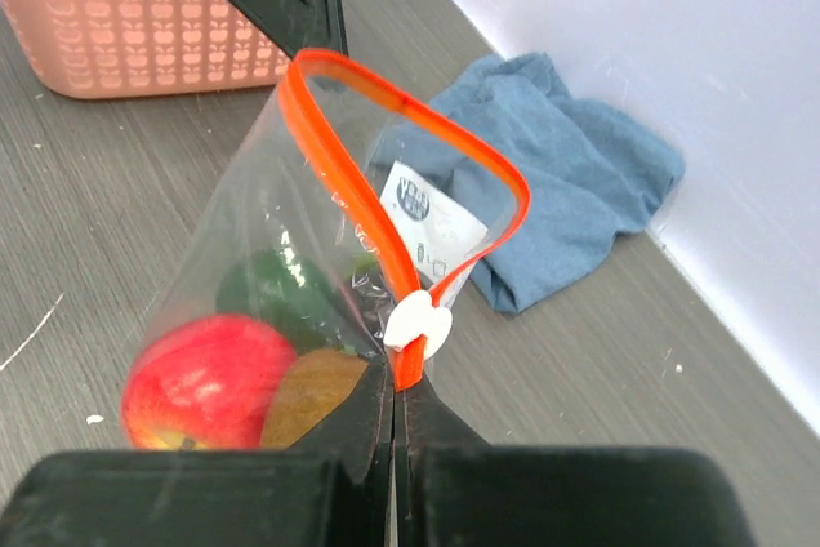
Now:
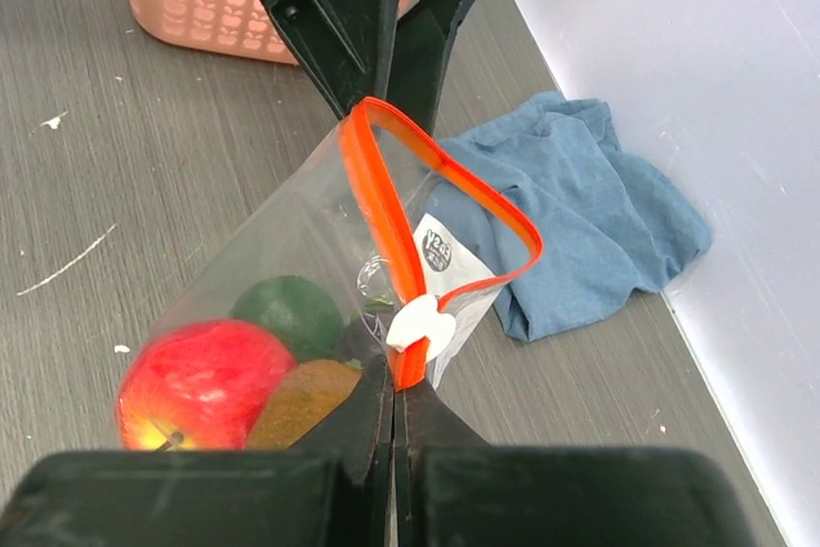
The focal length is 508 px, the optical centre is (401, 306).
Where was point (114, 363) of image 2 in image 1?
[89, 435]
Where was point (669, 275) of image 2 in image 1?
[650, 210]
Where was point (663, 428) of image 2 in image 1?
[679, 368]
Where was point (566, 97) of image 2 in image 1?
[504, 57]
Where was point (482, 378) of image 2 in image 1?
[479, 361]
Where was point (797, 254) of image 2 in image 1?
[774, 157]
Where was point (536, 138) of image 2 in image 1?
[481, 105]
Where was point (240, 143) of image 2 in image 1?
[177, 182]
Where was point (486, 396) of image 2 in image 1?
[487, 378]
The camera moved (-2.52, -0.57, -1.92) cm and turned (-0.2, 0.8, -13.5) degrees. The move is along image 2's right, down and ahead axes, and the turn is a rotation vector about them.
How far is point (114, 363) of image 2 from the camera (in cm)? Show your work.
Match in image 1: (89, 435)
Lens distortion: small
With the camera's turn undone = (89, 435) rotated by (0.2, -0.8, 13.5) degrees = (58, 356)
Disparity in x = 58 − 114 = -56 px
Pixels from centre = 58 − 401 = -343 px
Depth = (focal length × move right − pixels from centre × move ahead) / disparity = (508 × (-2.52) − (-343) × (-1.92)) / (-56) = (-1280.16 − 658.56) / (-56) = -1938.72 / (-56) = 34.6 cm
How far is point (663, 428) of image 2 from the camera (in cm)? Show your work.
Match in image 1: (679, 368)
Lens distortion: small
With the camera's turn undone = (679, 368) rotated by (0.2, -0.8, 13.5) degrees = (648, 428)
Disparity in x = 648 − 663 = -15 px
Pixels from centre = 648 − 401 = 247 px
Depth = (focal length × move right − pixels from centre × move ahead) / disparity = (508 × (-2.52) − 247 × (-1.92)) / (-15) = (-1280.16 − (-474.24)) / (-15) = -805.92 / (-15) = 53.7 cm
